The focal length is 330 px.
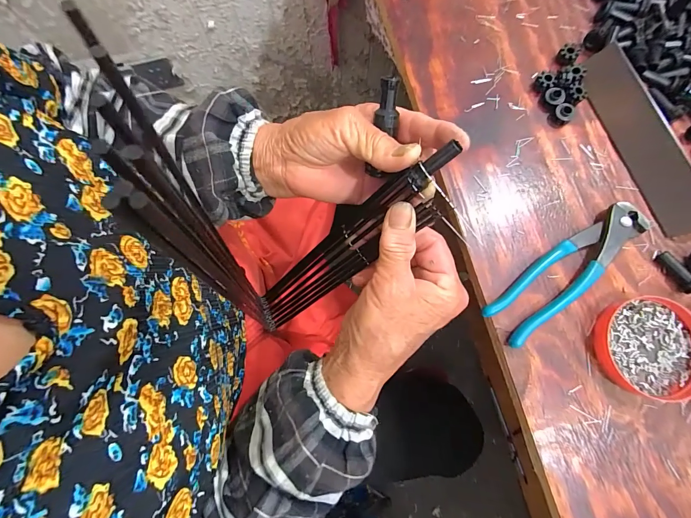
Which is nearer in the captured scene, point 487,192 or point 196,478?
point 196,478

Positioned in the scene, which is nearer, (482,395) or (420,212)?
(420,212)

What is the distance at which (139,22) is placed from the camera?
701 millimetres

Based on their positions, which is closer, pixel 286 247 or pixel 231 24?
pixel 286 247

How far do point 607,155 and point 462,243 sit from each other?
171 mm

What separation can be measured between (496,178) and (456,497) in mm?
977

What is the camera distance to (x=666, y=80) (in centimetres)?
32.6

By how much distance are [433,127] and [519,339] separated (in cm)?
17.9

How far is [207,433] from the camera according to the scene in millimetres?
207

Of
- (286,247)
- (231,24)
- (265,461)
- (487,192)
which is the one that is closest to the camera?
(265,461)

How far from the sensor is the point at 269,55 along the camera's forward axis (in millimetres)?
861

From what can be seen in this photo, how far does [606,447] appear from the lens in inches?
10.28

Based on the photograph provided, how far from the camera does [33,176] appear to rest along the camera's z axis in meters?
0.158

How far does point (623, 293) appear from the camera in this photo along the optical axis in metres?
0.289

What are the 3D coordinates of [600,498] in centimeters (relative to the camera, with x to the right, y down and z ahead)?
(19.4, 18.2, 25.4)

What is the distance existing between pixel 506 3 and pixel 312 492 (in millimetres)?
499

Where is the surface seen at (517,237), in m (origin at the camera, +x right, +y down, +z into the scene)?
(0.156, -0.020, 0.304)

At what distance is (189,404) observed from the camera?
0.662ft

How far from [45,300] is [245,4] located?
81.5 cm

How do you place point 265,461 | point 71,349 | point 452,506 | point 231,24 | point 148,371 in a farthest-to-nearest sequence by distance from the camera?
point 452,506
point 231,24
point 265,461
point 148,371
point 71,349

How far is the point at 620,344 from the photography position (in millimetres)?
275

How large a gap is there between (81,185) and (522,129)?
36.2 cm

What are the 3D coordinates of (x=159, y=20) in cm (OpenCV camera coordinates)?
(-39.6, -50.7, 70.9)
